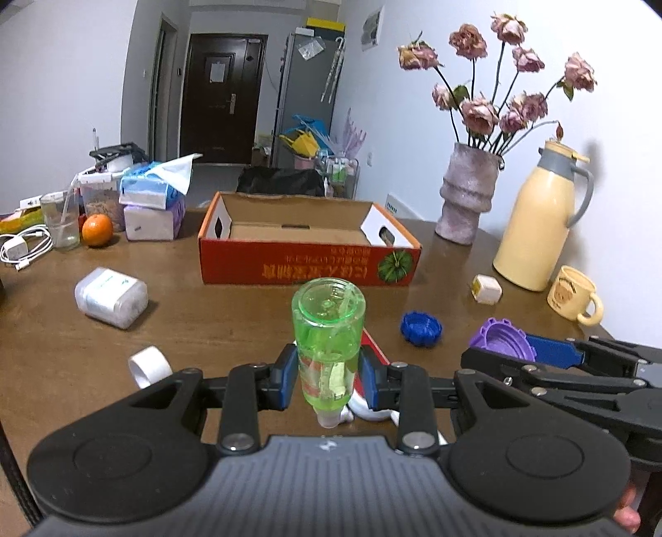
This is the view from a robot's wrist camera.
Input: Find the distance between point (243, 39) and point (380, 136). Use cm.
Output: 345.2
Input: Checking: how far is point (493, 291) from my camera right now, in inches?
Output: 18.7
